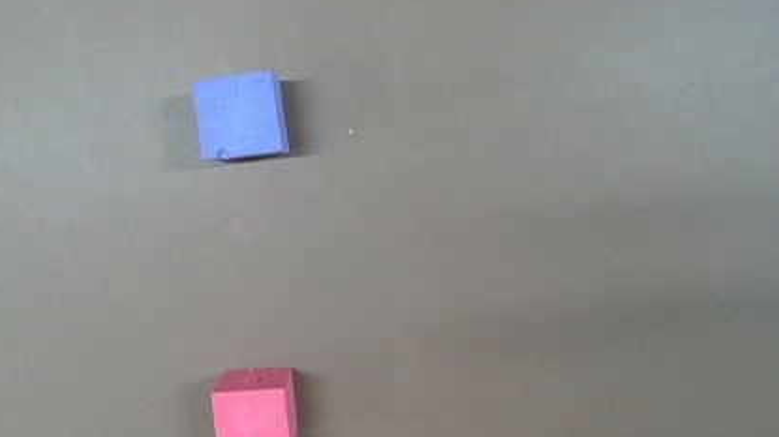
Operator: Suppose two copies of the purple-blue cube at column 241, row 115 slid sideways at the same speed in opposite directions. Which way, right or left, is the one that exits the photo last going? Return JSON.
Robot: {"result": "right"}
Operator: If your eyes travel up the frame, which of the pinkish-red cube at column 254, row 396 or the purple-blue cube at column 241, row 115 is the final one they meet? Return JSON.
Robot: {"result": "the purple-blue cube"}
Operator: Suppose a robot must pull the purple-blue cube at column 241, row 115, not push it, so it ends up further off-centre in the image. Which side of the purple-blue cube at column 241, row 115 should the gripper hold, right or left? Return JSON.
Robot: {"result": "left"}
